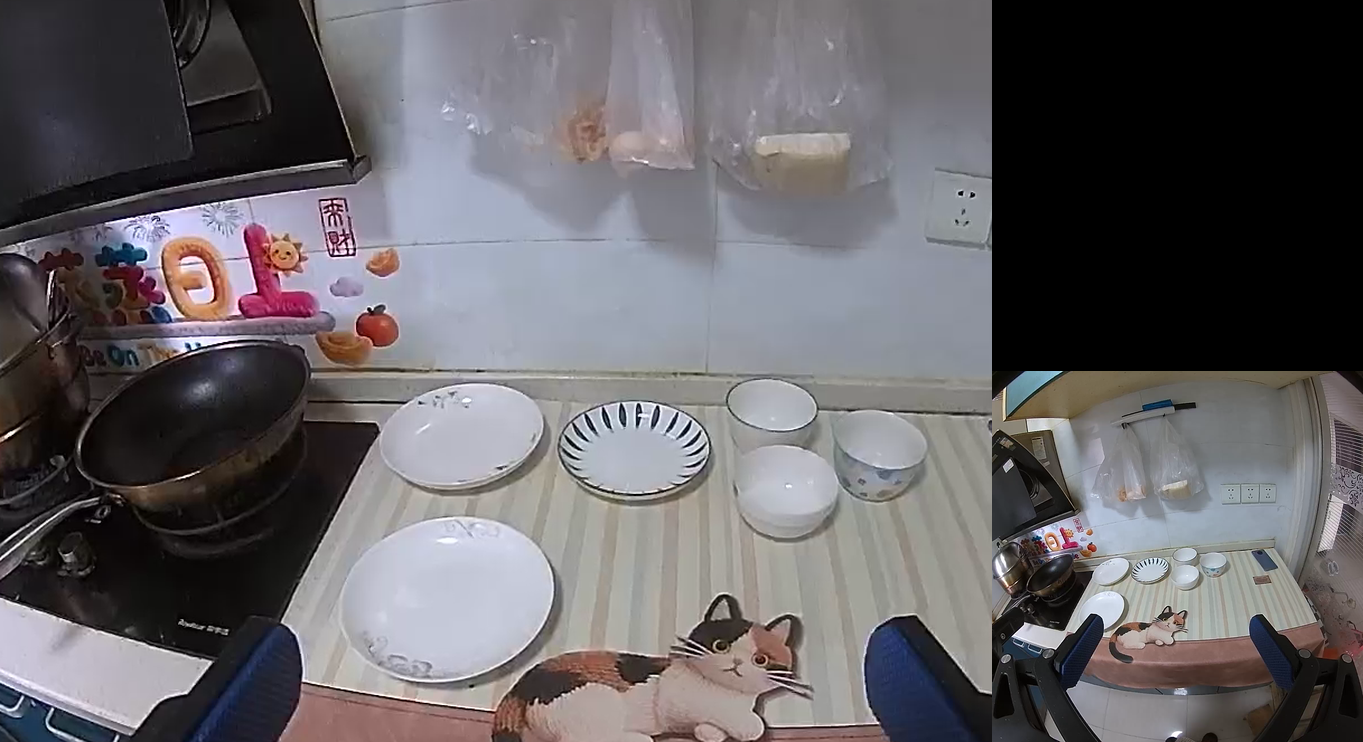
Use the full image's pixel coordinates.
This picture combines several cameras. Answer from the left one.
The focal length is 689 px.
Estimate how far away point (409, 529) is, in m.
0.713
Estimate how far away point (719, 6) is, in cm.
60.6
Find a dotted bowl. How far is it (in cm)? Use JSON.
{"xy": [880, 453], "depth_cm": 77.6}
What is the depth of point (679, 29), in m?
0.585
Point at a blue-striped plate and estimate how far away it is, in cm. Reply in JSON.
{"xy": [634, 450], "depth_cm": 84.8}
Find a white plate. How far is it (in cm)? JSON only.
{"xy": [446, 598], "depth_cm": 66.8}
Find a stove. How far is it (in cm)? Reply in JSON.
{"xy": [174, 545], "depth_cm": 70.5}
